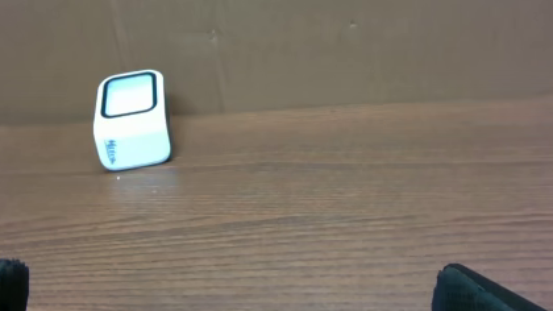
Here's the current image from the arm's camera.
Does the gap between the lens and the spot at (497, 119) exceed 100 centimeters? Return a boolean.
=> false
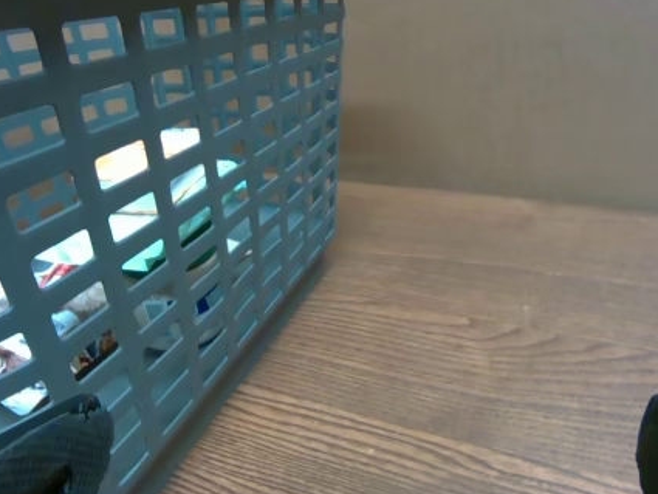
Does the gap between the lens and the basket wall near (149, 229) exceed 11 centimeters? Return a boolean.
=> true
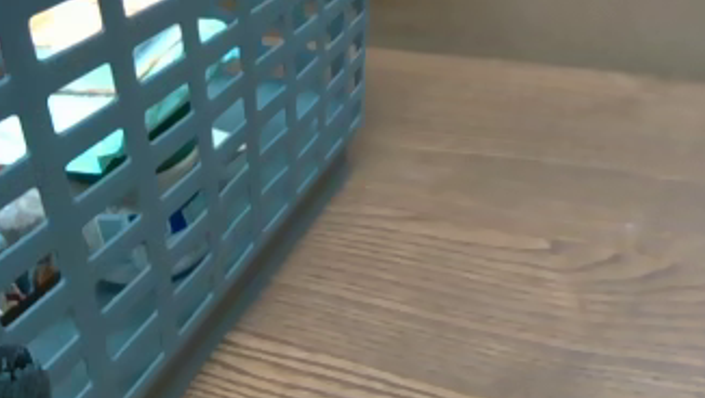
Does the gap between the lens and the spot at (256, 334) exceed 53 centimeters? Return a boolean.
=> false
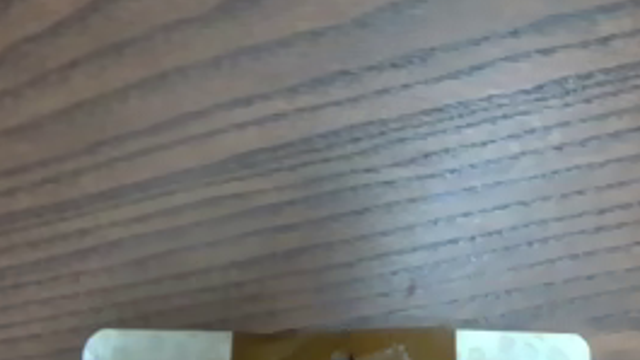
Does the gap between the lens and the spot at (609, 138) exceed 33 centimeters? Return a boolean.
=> false
